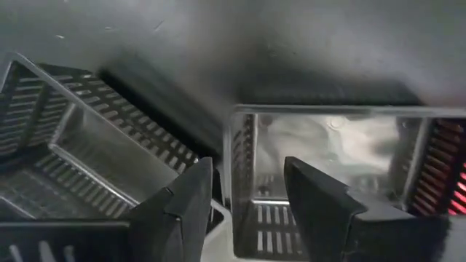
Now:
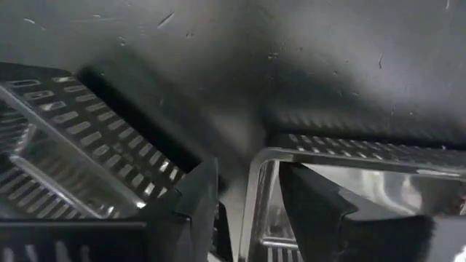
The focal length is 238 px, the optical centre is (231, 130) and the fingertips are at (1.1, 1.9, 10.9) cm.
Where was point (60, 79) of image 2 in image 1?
[85, 76]
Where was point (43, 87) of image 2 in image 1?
[74, 80]
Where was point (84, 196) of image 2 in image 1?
[108, 174]
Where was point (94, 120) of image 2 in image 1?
[111, 103]
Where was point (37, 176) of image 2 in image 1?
[70, 159]
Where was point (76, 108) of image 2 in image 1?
[98, 94]
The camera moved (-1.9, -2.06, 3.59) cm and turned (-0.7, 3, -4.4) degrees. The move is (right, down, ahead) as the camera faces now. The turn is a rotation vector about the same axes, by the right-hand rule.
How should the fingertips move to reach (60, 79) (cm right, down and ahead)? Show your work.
Match in image 1: (85, 76)
Lens distortion: small
With the camera's turn undone = (85, 76) rotated by (0.7, -3, 4.4) degrees = (72, 59)
Parallax in y = 59 - 79 = -20 px
Pixels from centre = 59 - 130 = -71 px
Depth = (focal length × move down - pixels from centre × move ahead) / parallax = (238 × (-2.06) - (-71) × 3.59) / (-20) = (-490.28 - (-254.89)) / (-20) = -235.39 / (-20) = 11.8 cm
Right of the camera = (x - centre x) × depth / focal length = (60 - 231) × 11.8 / 238 = -8.5 cm
Down from the camera = (y - centre y) × depth / focal length = (79 - 130) × 11.8 / 238 = -2.5 cm
Offset = (right, down, depth) - fingertips = (-8.5, -2.5, 11.8) - (1.1, 1.9, 10.9) = (-9.6, -4.4, 0.9) cm
Between the fingers? no
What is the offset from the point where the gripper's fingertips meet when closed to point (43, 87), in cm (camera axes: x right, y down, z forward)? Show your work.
Match in image 1: (74, 80)
Lens distortion: small
With the camera's turn undone = (74, 80) rotated by (0.7, -3, 4.4) degrees = (60, 62)
Parallax in y = 62 - 87 = -25 px
Pixels from centre = 62 - 130 = -68 px
Depth = (focal length × move down - pixels from centre × move ahead) / parallax = (238 × (-2.06) - (-68) × 3.59) / (-25) = (-490.28 - (-244.12)) / (-25) = -246.16 / (-25) = 9.8 cm
Right of the camera = (x - centre x) × depth / focal length = (43 - 231) × 9.8 / 238 = -7.7 cm
Down from the camera = (y - centre y) × depth / focal length = (87 - 130) × 9.8 / 238 = -1.8 cm
Offset = (right, down, depth) - fingertips = (-7.7, -1.8, 9.8) - (1.1, 1.9, 10.9) = (-8.8, -3.7, -1.1) cm
Between the fingers? no
